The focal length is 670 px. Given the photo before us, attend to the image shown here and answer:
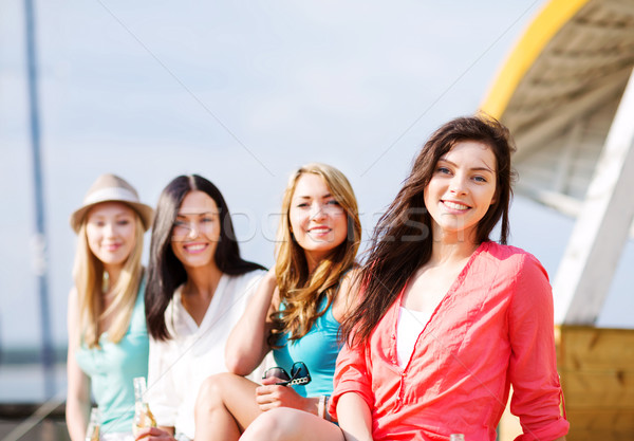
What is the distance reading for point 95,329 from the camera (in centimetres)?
309

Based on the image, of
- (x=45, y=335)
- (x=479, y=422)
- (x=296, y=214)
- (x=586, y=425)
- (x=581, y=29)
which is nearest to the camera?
(x=479, y=422)

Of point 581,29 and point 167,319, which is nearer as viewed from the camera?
point 167,319

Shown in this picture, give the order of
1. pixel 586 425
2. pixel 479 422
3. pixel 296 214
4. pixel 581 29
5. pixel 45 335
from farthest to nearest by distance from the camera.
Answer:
1. pixel 45 335
2. pixel 581 29
3. pixel 586 425
4. pixel 296 214
5. pixel 479 422

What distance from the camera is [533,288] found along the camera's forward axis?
6.20 feet

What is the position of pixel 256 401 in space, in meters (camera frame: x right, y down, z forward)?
(-0.23, 0.67, 2.48)

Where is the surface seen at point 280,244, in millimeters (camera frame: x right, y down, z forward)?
(-153, 102, 2805)

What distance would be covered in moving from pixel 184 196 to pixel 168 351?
703 millimetres

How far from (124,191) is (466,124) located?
1799mm

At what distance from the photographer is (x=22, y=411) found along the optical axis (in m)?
6.30

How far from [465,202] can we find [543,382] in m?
0.56

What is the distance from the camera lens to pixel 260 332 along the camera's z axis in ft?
8.73

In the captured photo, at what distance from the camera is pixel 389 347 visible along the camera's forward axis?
2045 millimetres

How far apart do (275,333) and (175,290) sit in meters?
0.70

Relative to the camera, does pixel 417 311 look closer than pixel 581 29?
Yes

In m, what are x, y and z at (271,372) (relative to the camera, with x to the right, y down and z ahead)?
(-0.17, 0.55, 2.42)

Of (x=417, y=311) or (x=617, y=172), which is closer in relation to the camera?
(x=417, y=311)

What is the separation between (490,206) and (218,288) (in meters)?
1.44

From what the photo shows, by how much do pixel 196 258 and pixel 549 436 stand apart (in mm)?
1782

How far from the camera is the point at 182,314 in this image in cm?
309

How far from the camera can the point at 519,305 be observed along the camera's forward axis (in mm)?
1885

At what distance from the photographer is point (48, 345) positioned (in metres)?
14.0

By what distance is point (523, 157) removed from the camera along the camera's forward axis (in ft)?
29.3
